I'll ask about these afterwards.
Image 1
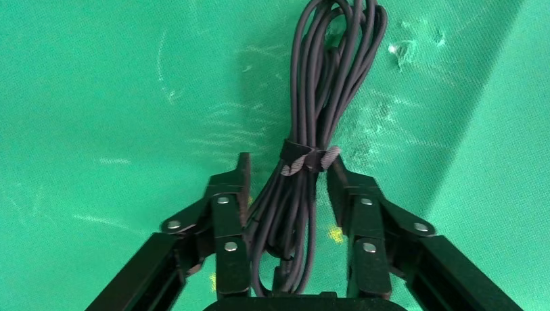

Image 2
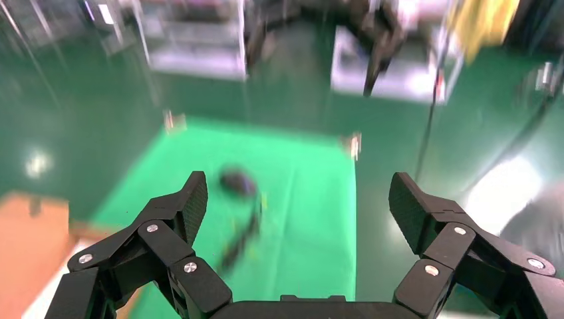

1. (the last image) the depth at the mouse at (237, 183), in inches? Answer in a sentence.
The depth is 25.3 inches.
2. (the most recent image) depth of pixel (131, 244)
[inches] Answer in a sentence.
That's 4.1 inches.
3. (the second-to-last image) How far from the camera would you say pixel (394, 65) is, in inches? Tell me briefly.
Maybe 6.7 inches.
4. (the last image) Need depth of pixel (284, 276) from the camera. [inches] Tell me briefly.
Maybe 20.1 inches.
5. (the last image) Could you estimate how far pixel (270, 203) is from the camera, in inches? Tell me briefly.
Maybe 24.1 inches.
